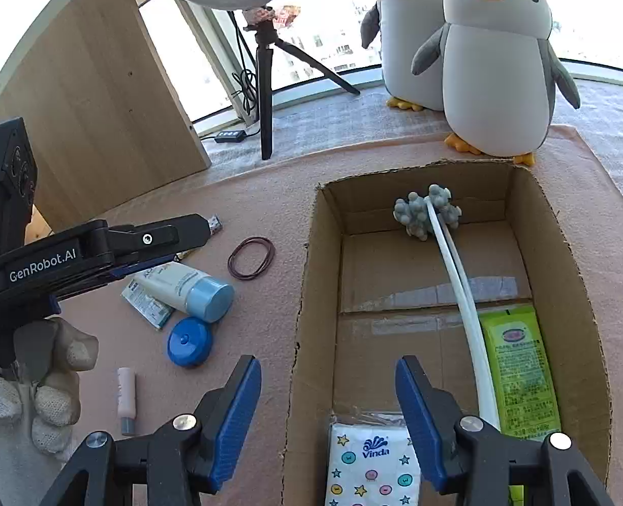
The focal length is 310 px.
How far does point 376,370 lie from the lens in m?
0.21

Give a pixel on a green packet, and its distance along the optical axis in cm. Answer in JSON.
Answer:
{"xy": [521, 371], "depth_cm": 15.8}

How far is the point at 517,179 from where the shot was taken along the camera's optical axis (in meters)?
0.20

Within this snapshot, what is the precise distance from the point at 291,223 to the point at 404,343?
174 millimetres

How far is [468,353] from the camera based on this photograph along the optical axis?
0.621ft

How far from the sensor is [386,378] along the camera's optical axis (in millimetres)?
201

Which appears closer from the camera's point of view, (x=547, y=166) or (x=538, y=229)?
(x=538, y=229)

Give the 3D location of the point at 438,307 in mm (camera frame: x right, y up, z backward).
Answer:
(94, -39, -217)

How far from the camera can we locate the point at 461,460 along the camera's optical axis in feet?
0.19

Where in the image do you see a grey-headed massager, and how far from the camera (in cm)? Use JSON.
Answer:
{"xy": [427, 214], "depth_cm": 22.3}

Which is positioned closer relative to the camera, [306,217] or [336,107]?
[306,217]

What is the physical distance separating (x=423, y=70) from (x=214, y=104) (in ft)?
1.36

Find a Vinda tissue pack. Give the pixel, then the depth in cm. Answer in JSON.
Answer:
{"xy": [371, 483], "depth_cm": 13.4}

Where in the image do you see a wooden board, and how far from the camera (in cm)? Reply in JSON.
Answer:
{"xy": [102, 92], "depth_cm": 38.4}

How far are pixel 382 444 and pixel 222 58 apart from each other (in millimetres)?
542

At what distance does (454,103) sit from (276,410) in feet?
1.07

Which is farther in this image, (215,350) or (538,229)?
(215,350)

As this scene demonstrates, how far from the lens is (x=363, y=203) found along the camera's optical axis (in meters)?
0.26

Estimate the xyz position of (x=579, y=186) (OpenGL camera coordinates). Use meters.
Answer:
(0.276, 0.078, -0.233)

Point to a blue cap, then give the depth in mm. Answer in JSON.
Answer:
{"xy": [189, 341], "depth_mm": 267}

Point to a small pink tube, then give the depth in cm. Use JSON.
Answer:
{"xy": [126, 399], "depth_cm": 25.0}

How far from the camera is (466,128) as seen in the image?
0.28 m

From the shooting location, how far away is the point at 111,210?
0.56 m
